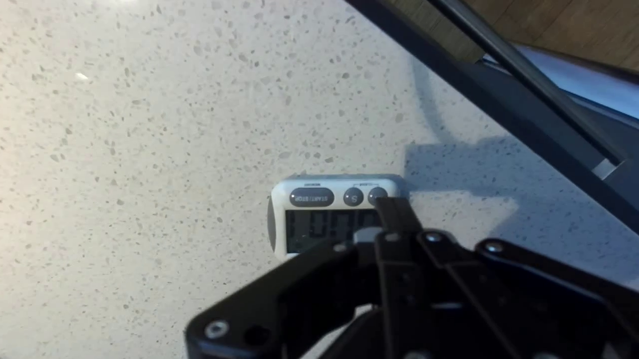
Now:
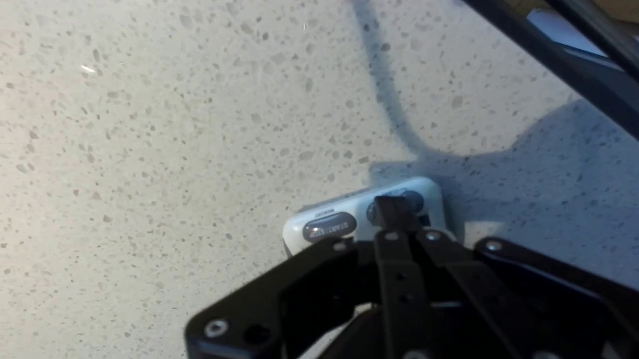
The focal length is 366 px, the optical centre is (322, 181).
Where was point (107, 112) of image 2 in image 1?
[130, 115]
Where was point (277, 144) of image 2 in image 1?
[262, 145]
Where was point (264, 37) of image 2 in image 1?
[256, 64]
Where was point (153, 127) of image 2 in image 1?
[165, 128]
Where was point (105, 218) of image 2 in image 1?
[118, 201]
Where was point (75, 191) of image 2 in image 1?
[96, 178]
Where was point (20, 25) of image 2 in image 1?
[70, 47]
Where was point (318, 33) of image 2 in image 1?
[296, 63]
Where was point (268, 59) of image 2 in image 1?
[258, 80]
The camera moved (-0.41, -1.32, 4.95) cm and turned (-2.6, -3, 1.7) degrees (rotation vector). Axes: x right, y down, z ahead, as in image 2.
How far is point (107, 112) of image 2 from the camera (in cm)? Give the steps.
Same point in image 1: (130, 115)
Lens distortion: small
Without the rotation = (130, 115) rotated by (2.6, 3, -1.7) degrees = (150, 105)
Disparity in x = 150 − 107 = 43 px
Pixels from centre = 150 − 322 = -172 px
Depth = (focal length × move right − pixels from centre × move ahead) / disparity = (366 × (-0.41) − (-172) × 4.95) / 43 = (-150.06 − (-851.4)) / 43 = 701.34 / 43 = 16.3 cm
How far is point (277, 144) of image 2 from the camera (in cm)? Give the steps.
Same point in image 1: (262, 145)
Lens distortion: small
Without the rotation = (262, 145) rotated by (2.6, 3, -1.7) degrees = (280, 130)
Disparity in y = 130 − 144 = -14 px
Pixels from centre = 130 − 181 = -51 px
Depth = (focal length × move down − pixels from centre × move ahead) / disparity = (366 × (-1.32) − (-51) × 4.95) / (-14) = (-483.12 − (-252.45)) / (-14) = -230.67 / (-14) = 16.5 cm
